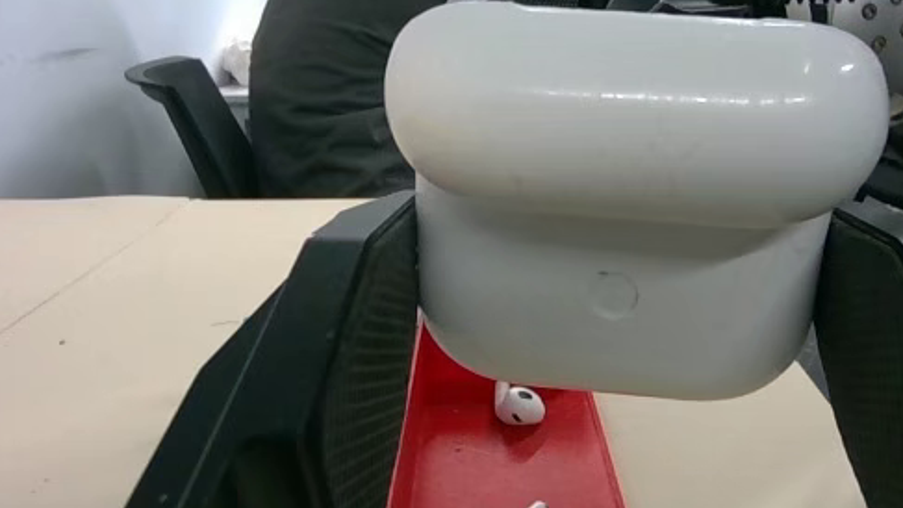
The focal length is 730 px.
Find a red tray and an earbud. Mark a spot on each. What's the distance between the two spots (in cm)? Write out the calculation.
Red tray: pixel (471, 471), depth ~ 29.6 cm
Earbud: pixel (520, 406), depth ~ 32.7 cm
Difference in the image plane ~ 2.4 cm
Depth difference = 32.7 - 29.6 = 3.1 cm
Straight-line distance = sqrt(difference in the image plane**2 + depth difference**2) = sqrt(2.4**2 + 3.1**2) = 3.9 cm
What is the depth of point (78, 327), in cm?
42.0
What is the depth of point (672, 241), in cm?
8.7
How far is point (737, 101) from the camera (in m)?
0.076
